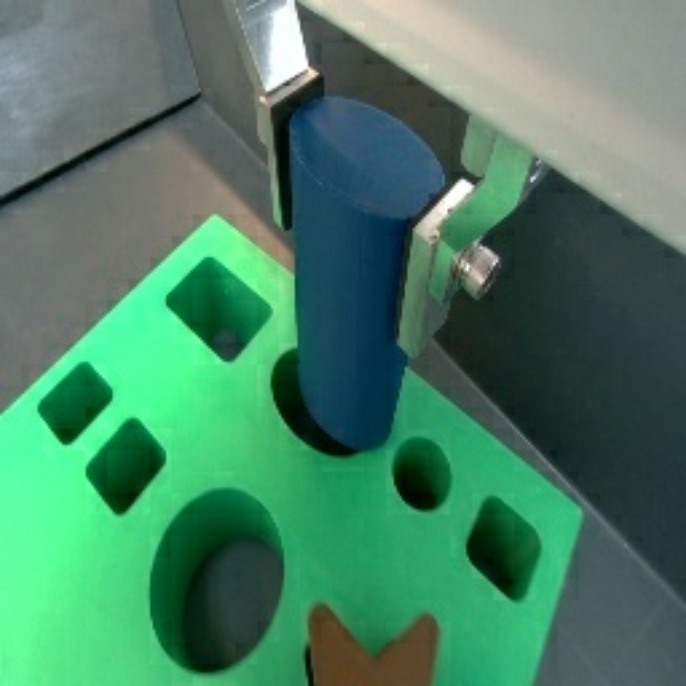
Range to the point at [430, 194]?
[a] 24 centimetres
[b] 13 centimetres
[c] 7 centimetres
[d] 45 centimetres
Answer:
[b] 13 centimetres
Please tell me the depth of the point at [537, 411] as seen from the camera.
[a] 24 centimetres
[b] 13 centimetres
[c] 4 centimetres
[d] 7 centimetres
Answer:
[a] 24 centimetres
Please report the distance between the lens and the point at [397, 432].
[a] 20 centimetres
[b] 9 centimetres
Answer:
[a] 20 centimetres
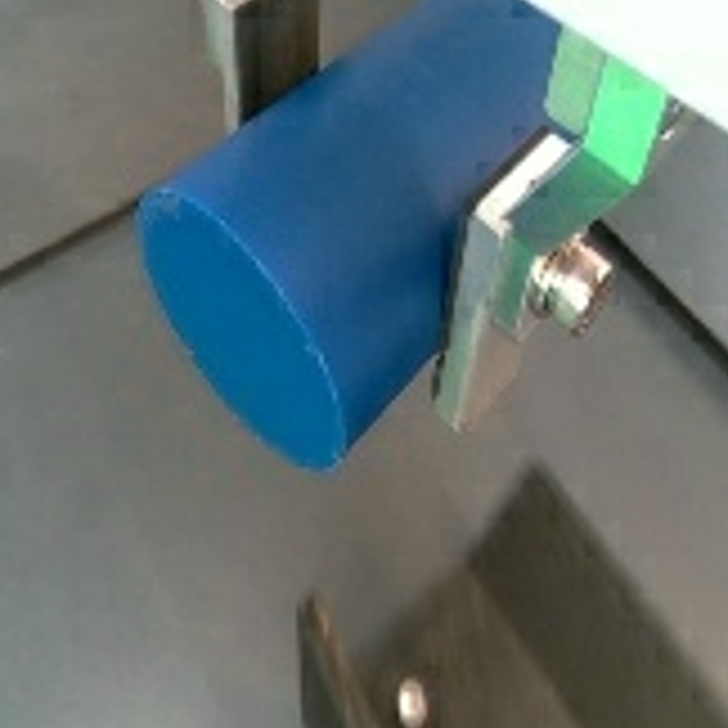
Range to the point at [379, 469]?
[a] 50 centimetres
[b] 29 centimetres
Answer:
[b] 29 centimetres
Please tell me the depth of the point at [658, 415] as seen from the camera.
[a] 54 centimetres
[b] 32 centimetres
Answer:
[b] 32 centimetres
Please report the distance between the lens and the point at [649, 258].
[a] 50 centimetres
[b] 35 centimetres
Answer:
[b] 35 centimetres
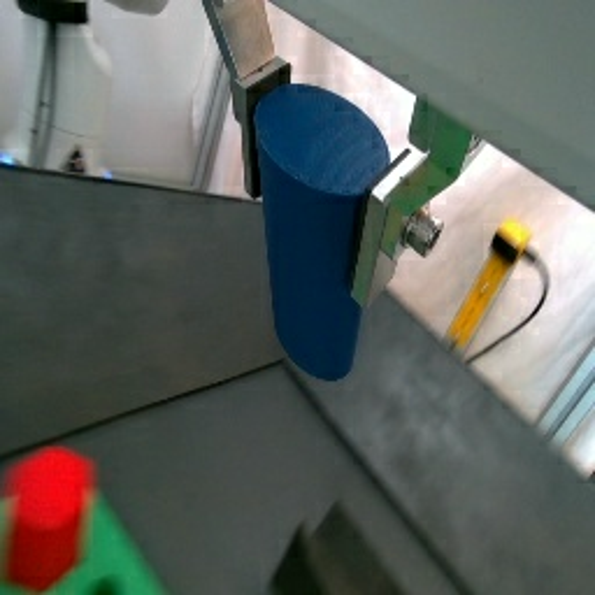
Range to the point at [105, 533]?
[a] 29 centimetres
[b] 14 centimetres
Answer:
[a] 29 centimetres
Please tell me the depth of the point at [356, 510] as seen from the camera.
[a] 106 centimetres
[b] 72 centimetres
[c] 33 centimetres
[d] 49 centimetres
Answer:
[d] 49 centimetres
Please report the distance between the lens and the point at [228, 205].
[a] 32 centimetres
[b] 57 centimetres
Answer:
[b] 57 centimetres
